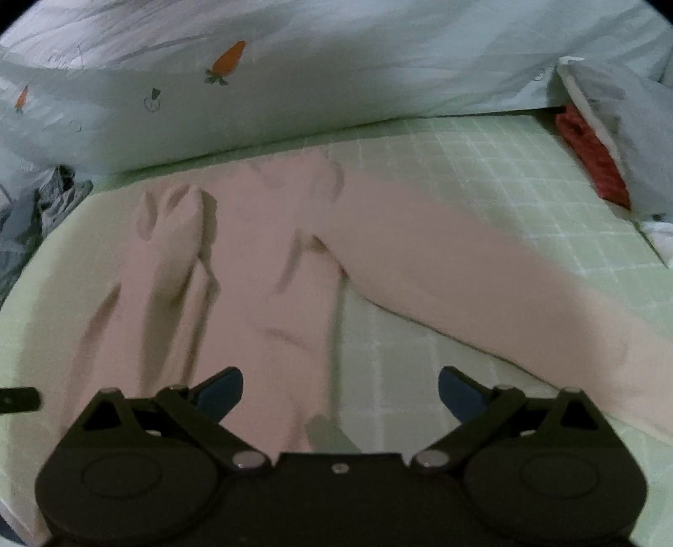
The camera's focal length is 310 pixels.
1. Report the depth difference of the green gridded mat near (484, 168) with respect to the pink trousers near (269, 269). [m] Number only.
0.060
2. closer to camera: the spot at (353, 256) or the pale quilt near (337, 76)?
spot at (353, 256)
3. Estimate depth: the red cloth near (589, 147). [m] Number only.
0.286
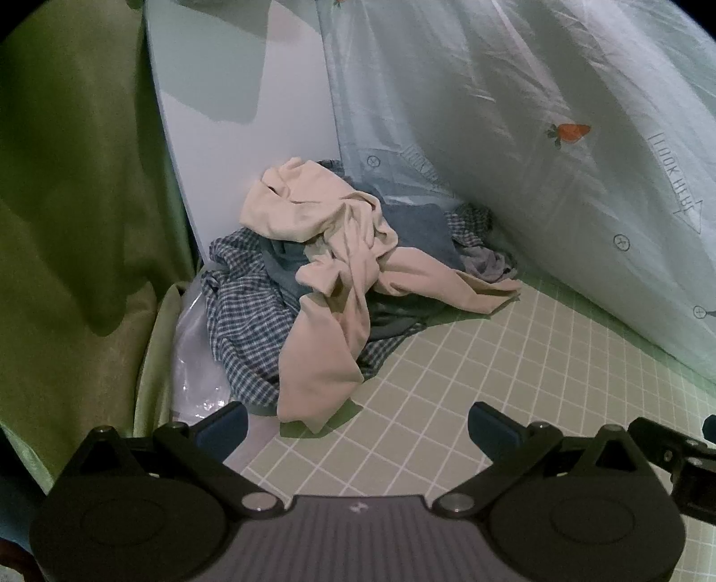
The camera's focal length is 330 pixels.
4. Report the depth difference of the spot at (274, 194) with respect to the clothes near (340, 278). [m] Number only.
0.096
5. closer to camera: the spot at (287, 119) or the spot at (131, 397)?
spot at (131, 397)
6. Estimate depth: the spot at (91, 385). [m] Number only.
0.351
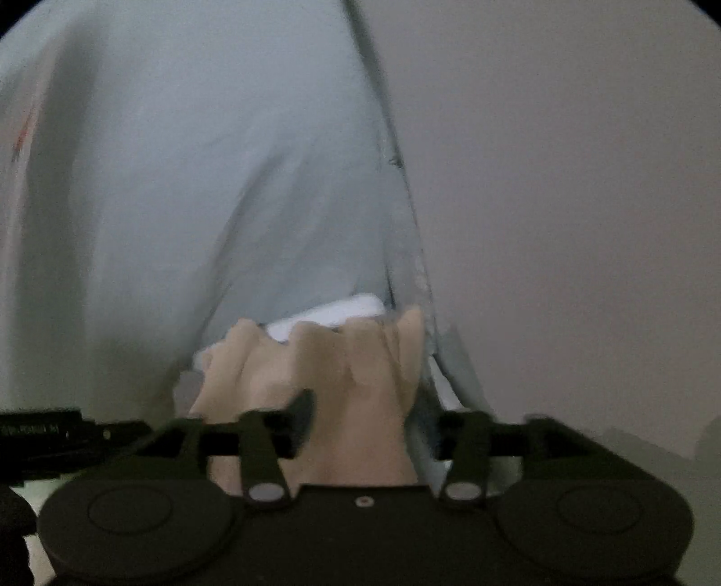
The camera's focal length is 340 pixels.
7. Report the depth difference of the spot at (491, 387) with respect to the spot at (517, 428). [m] Number only.
0.151
8. closer to camera: the spot at (401, 132) or the plain wall near (563, 203)?
plain wall near (563, 203)
9. Estimate depth: the spot at (549, 340). [m] Number only.
0.152
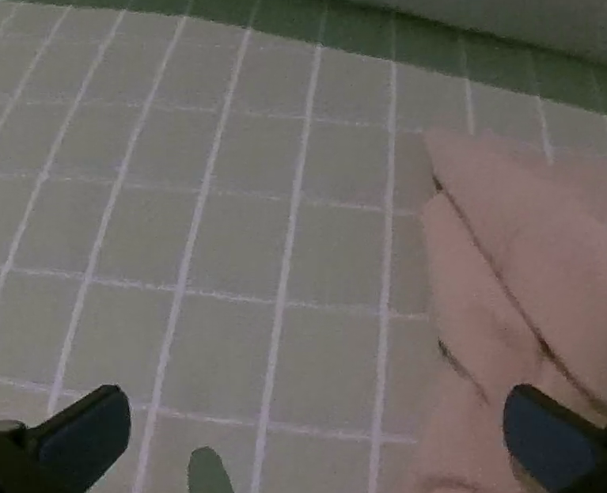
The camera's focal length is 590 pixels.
10. closer to camera: the green checked sheet near (81, 191) or the spot at (596, 440)?
spot at (596, 440)
11. Estimate depth: the spot at (237, 183). [m] Number only.
0.246
